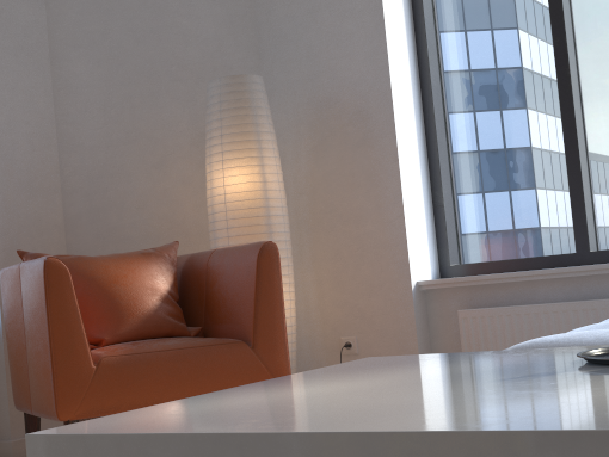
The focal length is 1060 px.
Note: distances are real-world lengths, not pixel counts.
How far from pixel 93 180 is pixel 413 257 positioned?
148cm

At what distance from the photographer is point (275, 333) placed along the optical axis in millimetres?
3738

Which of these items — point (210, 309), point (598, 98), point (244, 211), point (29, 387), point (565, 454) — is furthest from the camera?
point (598, 98)

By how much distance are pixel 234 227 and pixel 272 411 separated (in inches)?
119

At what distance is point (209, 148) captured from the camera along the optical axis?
179 inches

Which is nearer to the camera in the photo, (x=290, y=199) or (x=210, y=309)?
(x=210, y=309)

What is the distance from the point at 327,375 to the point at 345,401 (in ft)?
1.56

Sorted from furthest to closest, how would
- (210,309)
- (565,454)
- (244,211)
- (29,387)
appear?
(244,211) > (210,309) > (29,387) > (565,454)

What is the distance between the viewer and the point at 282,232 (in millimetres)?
4507

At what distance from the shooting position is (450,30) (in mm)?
5113

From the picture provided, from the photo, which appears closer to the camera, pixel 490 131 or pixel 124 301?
pixel 124 301

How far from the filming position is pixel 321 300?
16.1 ft

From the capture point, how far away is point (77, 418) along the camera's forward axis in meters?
3.37

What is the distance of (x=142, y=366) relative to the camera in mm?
3482

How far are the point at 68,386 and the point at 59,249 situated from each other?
4.73ft

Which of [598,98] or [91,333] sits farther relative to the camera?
[598,98]

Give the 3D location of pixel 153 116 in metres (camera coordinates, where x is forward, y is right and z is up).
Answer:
(4.90, -0.70, 0.52)

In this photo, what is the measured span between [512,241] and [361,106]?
0.93 m

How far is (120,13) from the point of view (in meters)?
4.89

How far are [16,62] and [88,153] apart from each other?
1.72 feet

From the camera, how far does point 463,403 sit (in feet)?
4.39

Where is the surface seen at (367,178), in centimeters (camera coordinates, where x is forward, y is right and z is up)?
(480, 28, 22)

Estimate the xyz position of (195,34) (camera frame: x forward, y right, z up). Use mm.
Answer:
(4988, -516, 918)
